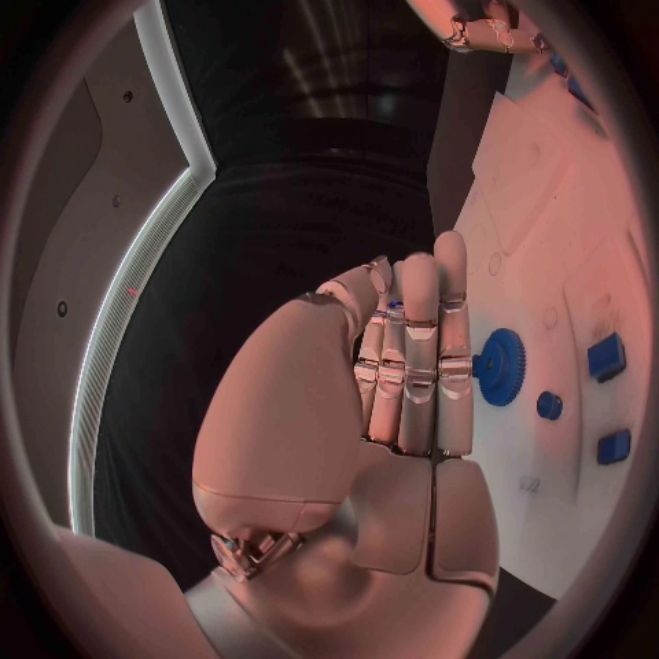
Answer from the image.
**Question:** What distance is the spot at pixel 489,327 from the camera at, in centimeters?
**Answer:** roughly 17.0 cm

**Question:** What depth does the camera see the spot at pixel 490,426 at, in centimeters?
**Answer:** roughly 14.0 cm

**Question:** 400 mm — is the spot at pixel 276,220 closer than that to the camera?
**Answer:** no

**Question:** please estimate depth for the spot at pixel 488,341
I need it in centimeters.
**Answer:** roughly 15.2 cm

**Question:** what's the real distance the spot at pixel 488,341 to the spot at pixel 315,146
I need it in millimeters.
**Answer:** roughly 1249 mm

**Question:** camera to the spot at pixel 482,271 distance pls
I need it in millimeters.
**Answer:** roughly 197 mm

